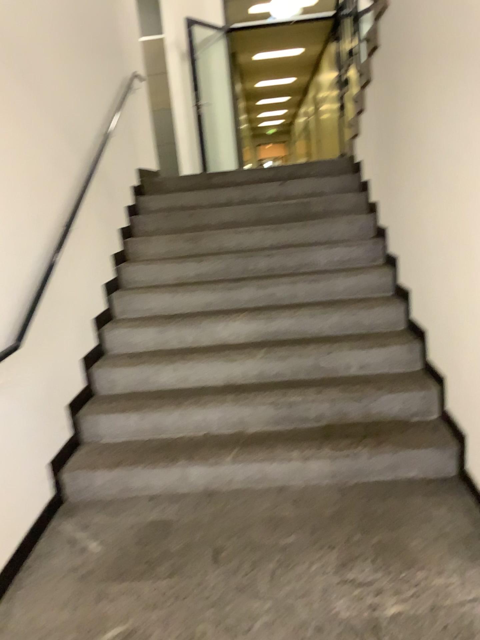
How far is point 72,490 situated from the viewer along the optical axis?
2.56 meters

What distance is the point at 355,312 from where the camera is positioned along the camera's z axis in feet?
11.0

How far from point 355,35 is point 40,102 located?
2.43m

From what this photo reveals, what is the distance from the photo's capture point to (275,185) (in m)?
4.73

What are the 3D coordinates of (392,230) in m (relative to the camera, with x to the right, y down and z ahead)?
(0.98, -0.53, 3.37)

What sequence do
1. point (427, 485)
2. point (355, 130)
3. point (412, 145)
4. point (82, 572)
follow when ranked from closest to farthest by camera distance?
point (82, 572), point (427, 485), point (412, 145), point (355, 130)

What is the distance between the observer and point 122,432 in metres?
2.82

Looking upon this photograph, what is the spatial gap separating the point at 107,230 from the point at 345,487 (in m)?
2.42

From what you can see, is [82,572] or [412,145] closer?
[82,572]

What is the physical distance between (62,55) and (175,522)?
2689 mm

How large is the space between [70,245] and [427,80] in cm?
204

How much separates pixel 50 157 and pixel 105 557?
6.57ft

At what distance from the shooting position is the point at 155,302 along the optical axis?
11.9ft

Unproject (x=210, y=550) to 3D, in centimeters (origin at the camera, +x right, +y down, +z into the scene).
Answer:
(-12, 96, 215)

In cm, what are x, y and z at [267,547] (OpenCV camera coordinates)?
(12, 95, 213)

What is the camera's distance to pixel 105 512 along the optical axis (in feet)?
8.16

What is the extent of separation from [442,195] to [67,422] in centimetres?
216

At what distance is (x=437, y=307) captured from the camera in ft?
8.38

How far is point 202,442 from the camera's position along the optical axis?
274 cm

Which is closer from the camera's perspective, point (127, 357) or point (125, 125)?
point (127, 357)

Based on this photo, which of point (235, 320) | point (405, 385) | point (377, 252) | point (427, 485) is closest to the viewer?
point (427, 485)

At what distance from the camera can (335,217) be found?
417 centimetres

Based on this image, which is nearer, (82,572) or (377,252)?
(82,572)
